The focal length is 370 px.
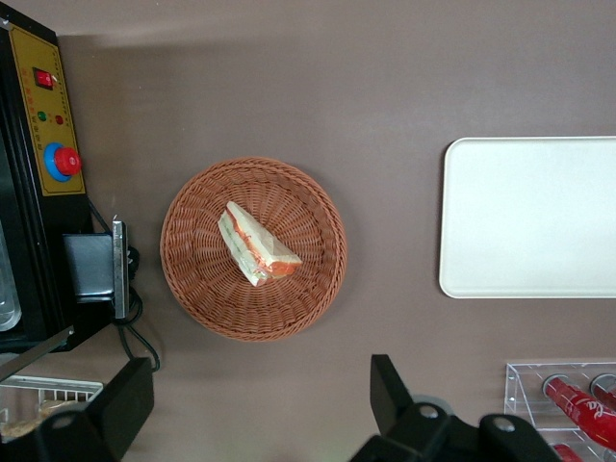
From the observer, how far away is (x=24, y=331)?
0.513 m

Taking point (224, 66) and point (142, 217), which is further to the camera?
point (142, 217)

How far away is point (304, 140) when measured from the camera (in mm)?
607

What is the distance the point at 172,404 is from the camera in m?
0.692

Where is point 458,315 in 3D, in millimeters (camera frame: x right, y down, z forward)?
(256, 137, 644)

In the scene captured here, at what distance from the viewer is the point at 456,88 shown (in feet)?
1.921

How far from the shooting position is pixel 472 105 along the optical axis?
589mm

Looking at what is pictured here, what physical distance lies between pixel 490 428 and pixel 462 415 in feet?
2.238

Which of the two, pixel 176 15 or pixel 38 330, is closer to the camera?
pixel 38 330

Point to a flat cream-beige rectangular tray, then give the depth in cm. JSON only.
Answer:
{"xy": [529, 216], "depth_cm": 61.1}

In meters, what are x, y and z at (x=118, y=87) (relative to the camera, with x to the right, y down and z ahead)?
(-0.313, -0.243, 0.604)

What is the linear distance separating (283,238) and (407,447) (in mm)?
541

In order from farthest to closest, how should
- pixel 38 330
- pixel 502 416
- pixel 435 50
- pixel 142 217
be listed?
1. pixel 142 217
2. pixel 435 50
3. pixel 38 330
4. pixel 502 416

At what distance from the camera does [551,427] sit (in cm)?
67.0

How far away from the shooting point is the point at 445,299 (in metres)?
0.641

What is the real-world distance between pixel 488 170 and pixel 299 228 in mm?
320

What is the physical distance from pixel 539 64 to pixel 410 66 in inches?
7.81

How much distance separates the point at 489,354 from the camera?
2.144 feet
